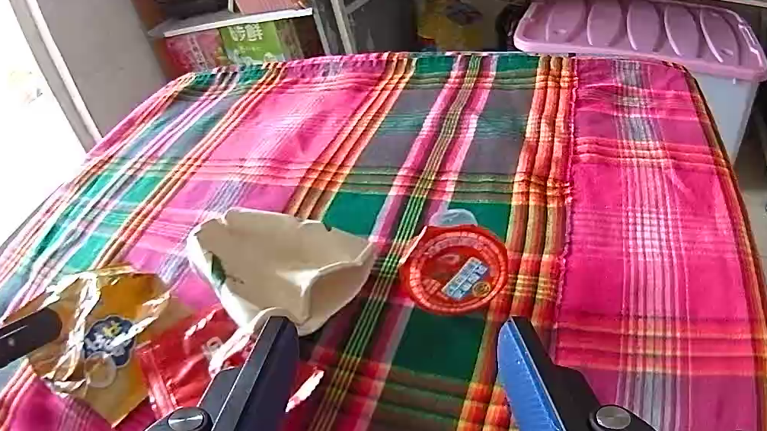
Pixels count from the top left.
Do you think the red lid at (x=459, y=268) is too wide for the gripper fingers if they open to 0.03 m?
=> yes
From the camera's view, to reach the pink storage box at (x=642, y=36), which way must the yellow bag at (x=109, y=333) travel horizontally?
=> right
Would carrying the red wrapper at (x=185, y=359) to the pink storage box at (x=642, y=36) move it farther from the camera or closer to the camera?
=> farther
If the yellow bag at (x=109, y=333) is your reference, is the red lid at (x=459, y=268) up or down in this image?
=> up
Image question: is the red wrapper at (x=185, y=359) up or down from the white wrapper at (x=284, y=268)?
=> down
